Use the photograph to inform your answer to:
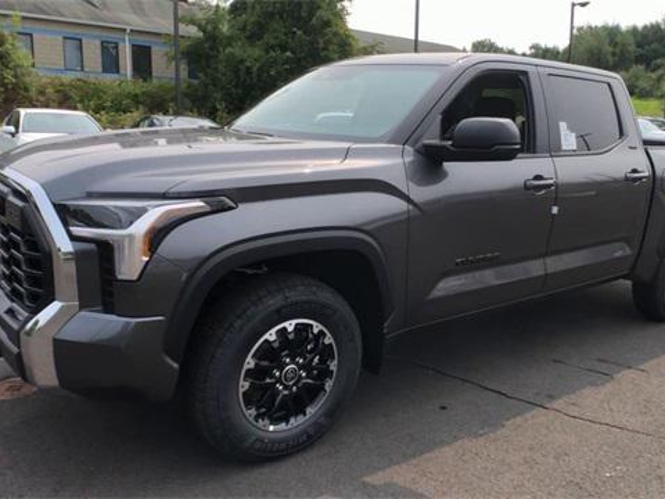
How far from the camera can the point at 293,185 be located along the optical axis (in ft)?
10.3

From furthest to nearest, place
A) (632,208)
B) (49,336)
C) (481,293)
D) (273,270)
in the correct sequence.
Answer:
(632,208) > (481,293) > (273,270) > (49,336)

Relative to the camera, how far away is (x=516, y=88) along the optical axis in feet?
14.4

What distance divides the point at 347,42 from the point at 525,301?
25419 mm

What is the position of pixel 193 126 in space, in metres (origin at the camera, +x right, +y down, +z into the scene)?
(-0.83, -0.73, 4.42)

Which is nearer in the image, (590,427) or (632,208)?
(590,427)

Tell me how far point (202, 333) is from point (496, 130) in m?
1.66

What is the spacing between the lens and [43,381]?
282 cm

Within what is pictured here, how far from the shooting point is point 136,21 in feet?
138

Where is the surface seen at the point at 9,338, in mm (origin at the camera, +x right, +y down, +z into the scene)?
(-1293, 357, 2979)

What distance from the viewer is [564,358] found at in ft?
15.9

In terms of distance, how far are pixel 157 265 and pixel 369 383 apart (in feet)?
6.33

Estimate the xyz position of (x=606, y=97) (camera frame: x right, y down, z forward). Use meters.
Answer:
(1.92, -1.06, 5.08)

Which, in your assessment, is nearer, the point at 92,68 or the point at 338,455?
the point at 338,455

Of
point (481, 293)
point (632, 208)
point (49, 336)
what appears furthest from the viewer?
point (632, 208)

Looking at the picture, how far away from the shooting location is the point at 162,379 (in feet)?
9.48

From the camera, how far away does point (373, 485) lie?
314 cm

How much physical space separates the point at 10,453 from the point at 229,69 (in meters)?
26.5

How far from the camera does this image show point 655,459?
342cm

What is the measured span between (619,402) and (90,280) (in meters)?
2.96

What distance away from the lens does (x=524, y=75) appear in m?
4.39

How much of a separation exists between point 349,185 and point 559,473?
5.27 ft
